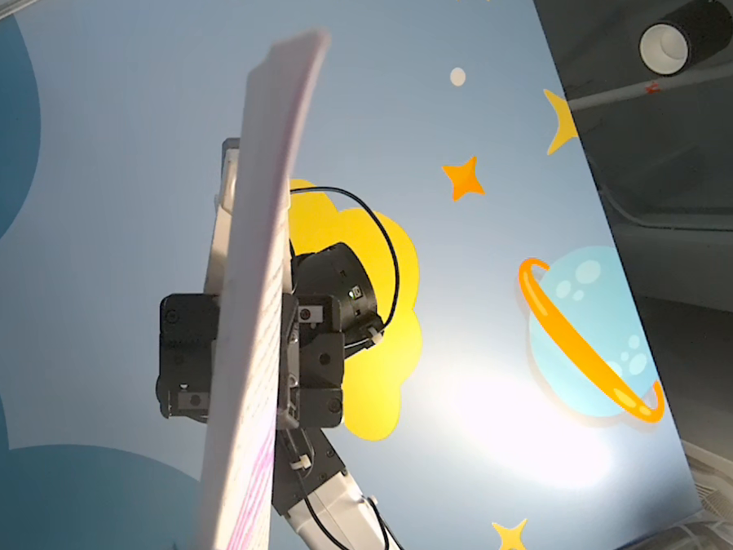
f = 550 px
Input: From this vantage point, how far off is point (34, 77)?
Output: 22.0 inches
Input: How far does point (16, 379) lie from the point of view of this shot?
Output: 23.4 inches
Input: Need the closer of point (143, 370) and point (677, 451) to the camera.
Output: Point (143, 370)
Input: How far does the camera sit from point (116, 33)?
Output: 23.3 inches
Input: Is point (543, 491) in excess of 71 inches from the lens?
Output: Nope
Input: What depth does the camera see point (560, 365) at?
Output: 34.8 inches
